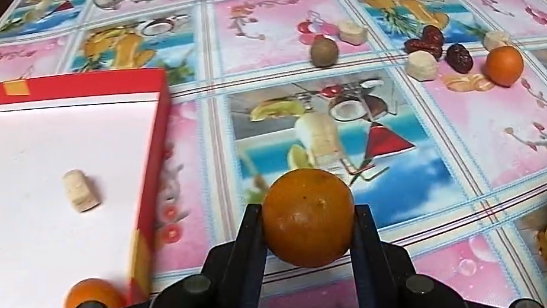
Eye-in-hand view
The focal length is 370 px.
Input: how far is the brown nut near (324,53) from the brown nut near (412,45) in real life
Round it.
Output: They're about 7 centimetres apart.
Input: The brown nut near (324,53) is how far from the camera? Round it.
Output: The depth is 26 centimetres.
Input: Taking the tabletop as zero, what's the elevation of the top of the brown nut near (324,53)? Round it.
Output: It reaches 2 centimetres.
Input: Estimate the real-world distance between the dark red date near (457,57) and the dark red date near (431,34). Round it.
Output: About 3 centimetres apart.
